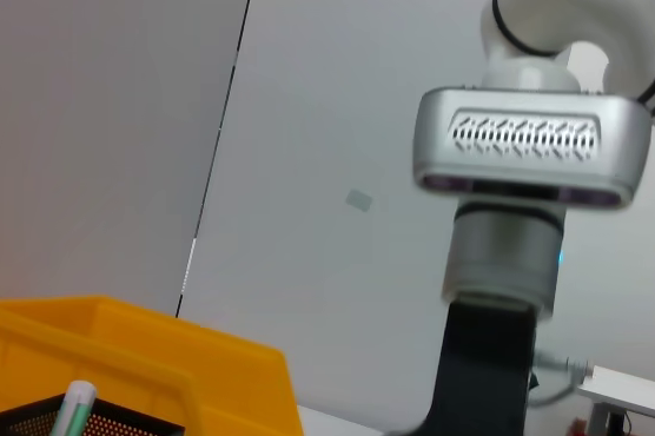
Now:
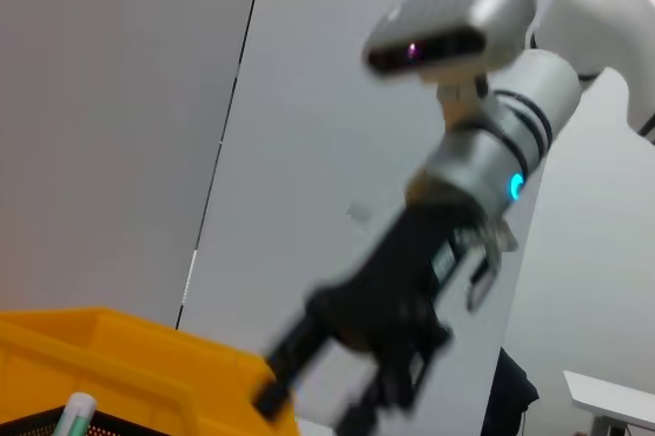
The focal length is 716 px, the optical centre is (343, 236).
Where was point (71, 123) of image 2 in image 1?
[68, 109]
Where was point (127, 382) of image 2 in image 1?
[128, 370]
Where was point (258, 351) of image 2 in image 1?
[258, 339]
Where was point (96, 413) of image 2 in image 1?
[96, 400]
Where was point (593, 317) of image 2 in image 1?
[592, 304]
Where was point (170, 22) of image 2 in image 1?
[167, 8]
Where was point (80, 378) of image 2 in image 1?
[80, 366]
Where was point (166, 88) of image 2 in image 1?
[164, 75]
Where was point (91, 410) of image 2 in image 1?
[91, 398]
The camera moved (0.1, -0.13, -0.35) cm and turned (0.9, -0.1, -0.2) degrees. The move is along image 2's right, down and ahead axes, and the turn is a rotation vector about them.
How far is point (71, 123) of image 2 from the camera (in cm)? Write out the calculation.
Match in image 1: (68, 109)
Lens distortion: small
Corrected for the turn = (68, 109) rotated by (-0.9, 0.1, 0.2) degrees = (71, 120)
Parallax in y = 120 - 123 = -3 px, too small to triangulate
Depth: about 61.6 cm
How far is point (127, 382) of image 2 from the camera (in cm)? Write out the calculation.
Match in image 1: (128, 370)
Lens distortion: small
Corrected for the turn = (128, 370) rotated by (-0.9, 0.1, 0.2) degrees = (128, 381)
Parallax in x = 128 - 127 = 1 px, too small to triangulate
Depth: about 46.0 cm
